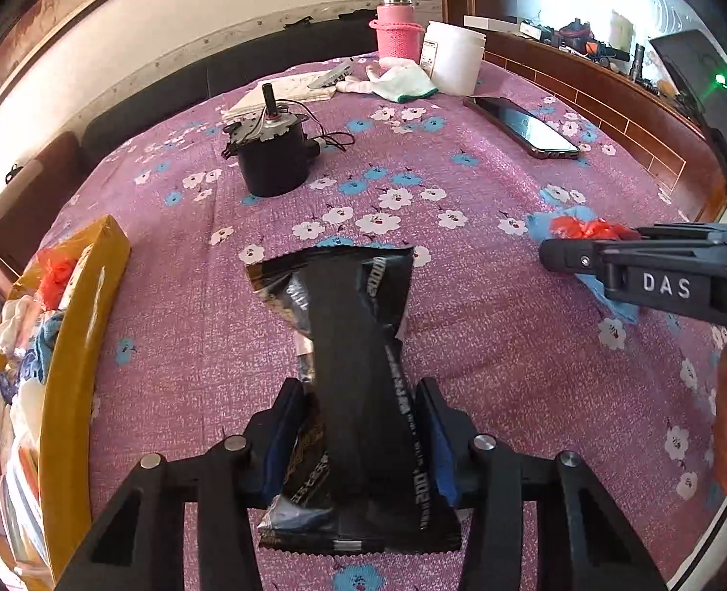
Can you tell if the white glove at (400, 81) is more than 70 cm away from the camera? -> no
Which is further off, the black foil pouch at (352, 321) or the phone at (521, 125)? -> the phone
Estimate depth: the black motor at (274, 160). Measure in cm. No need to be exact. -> 20 cm
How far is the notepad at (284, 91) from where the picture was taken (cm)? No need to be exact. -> 41 cm
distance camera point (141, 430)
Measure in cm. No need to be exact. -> 12 cm
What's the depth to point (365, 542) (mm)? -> 67 mm
